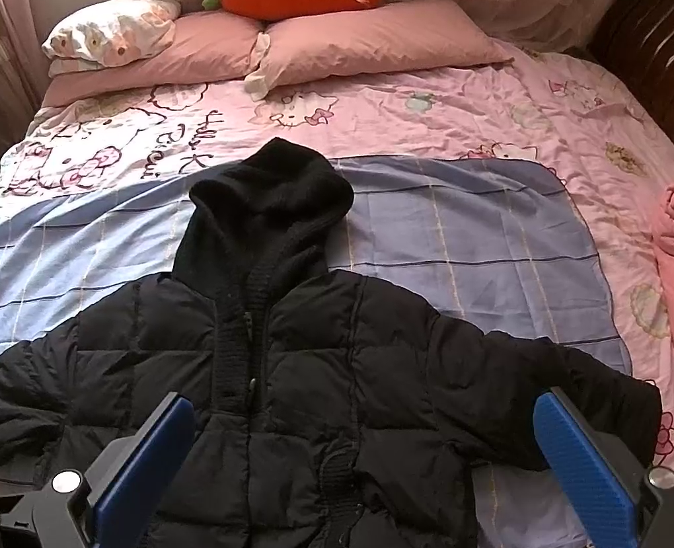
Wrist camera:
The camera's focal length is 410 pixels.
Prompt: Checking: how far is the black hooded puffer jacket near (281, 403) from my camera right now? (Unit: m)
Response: 0.506

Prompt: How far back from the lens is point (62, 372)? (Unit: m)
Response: 0.486

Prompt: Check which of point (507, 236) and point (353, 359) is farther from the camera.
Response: point (507, 236)

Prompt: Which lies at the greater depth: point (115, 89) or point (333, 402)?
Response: point (115, 89)

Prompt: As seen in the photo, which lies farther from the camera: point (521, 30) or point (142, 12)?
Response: point (521, 30)

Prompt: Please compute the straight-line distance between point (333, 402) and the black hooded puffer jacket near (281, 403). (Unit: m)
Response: 0.069

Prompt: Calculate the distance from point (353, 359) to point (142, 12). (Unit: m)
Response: 1.055

